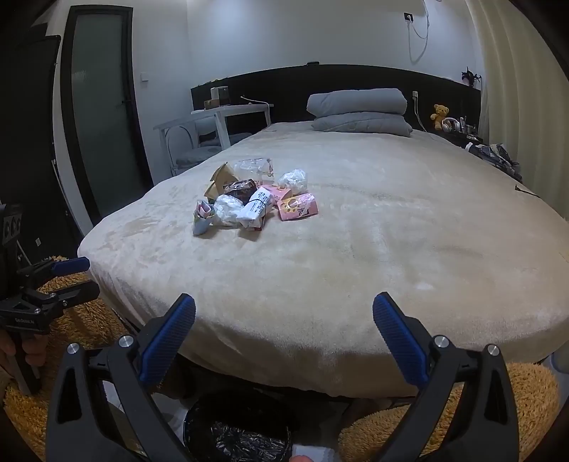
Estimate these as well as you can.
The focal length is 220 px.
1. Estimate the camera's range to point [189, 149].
Around 174.0 centimeters.
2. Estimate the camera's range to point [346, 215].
Around 34.5 centimeters.
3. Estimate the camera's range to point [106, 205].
Around 121.8 centimeters.
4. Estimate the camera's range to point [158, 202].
Around 48.9 centimeters.
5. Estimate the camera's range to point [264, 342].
Around 21.6 centimeters.
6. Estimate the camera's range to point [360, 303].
Around 21.7 centimeters.
